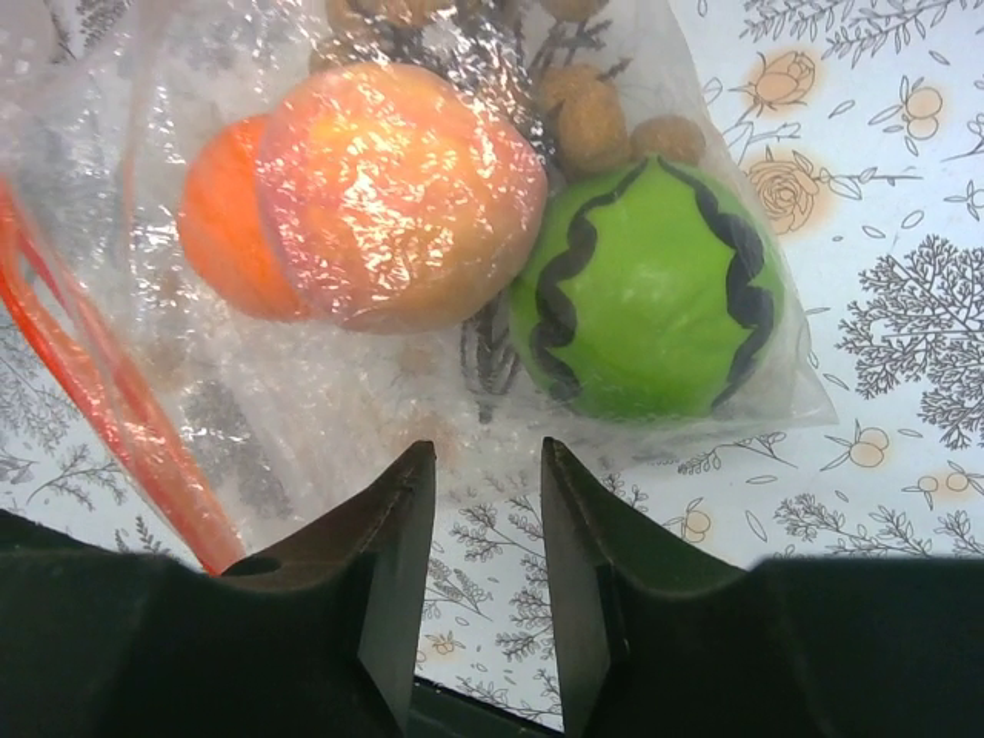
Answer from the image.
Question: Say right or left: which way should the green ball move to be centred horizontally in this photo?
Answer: Left

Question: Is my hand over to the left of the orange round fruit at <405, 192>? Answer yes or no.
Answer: No

